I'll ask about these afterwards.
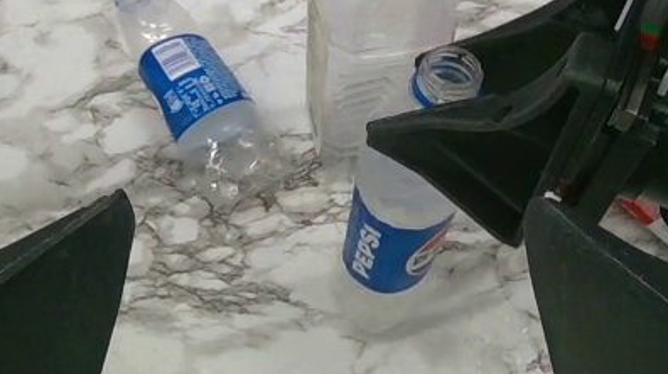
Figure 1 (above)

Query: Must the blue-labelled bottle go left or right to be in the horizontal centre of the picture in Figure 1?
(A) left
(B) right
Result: B
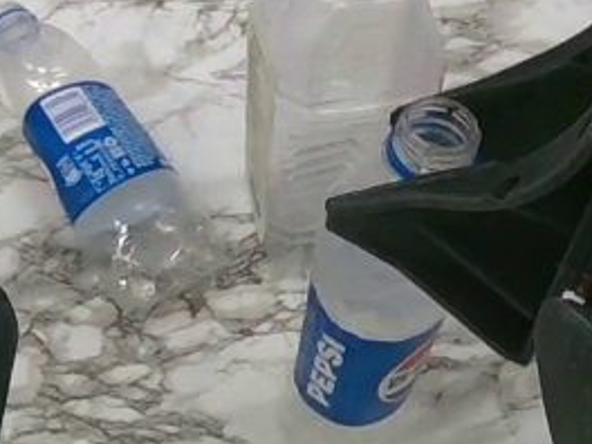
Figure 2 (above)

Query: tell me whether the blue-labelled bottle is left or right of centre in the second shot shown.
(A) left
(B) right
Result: A
